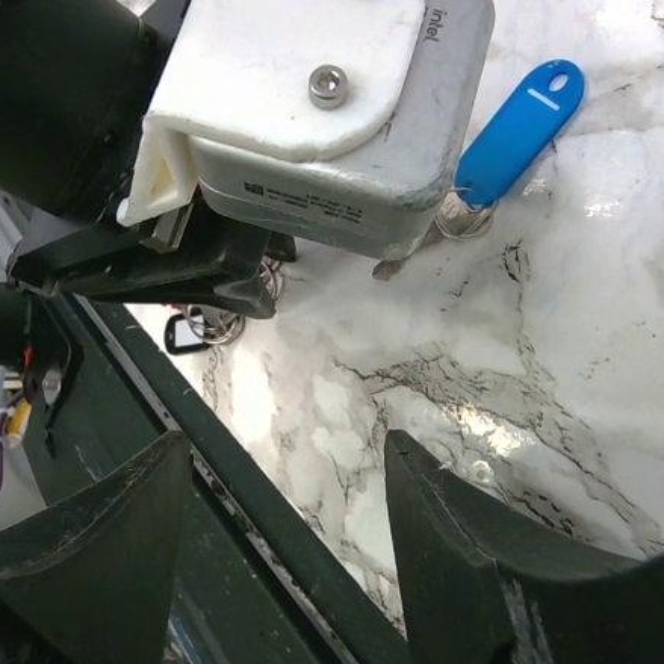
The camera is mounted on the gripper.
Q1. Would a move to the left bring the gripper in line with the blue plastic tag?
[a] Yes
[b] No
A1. b

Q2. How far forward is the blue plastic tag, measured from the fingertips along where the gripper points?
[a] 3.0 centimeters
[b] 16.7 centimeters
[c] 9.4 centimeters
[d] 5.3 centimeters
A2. c

